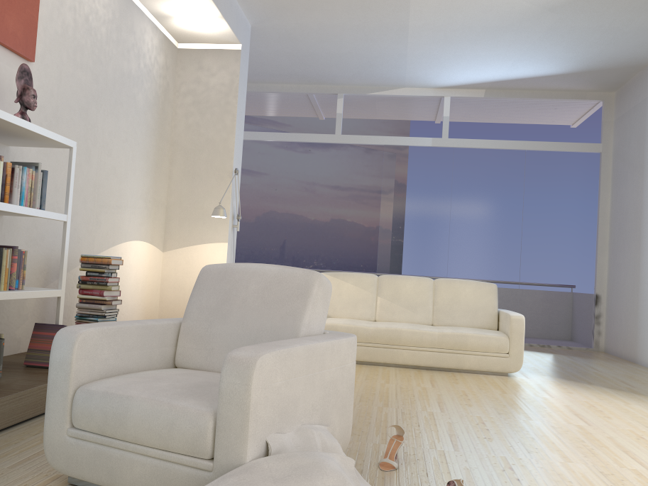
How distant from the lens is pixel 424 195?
9.06 meters

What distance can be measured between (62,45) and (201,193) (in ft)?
8.01

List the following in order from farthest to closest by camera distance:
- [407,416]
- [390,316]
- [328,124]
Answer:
[328,124] → [390,316] → [407,416]

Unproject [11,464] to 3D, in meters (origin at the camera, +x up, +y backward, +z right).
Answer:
(-0.88, -2.47, -1.24)

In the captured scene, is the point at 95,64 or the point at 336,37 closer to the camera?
the point at 95,64

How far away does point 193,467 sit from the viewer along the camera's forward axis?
2030mm

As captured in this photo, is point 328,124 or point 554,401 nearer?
point 554,401

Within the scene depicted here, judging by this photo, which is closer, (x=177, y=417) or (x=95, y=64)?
(x=177, y=417)

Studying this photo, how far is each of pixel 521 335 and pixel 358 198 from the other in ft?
33.0

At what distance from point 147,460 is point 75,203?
3218 millimetres

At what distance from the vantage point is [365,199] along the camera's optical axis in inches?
617

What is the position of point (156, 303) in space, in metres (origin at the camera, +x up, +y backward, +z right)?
(-0.64, -6.65, -1.78)

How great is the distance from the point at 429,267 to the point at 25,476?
7163 millimetres

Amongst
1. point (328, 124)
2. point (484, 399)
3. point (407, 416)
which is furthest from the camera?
point (328, 124)

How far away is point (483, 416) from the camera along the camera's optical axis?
3979 mm

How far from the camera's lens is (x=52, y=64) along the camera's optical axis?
174 inches

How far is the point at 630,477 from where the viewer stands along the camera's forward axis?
2.87m

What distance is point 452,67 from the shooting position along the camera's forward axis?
8139mm

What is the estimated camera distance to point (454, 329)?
19.5 ft

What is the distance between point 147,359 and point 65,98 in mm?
2771

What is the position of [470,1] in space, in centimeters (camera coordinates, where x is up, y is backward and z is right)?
(237, -620, 143)

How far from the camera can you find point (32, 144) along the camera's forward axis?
3.86 m

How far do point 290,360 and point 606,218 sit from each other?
7.73 m
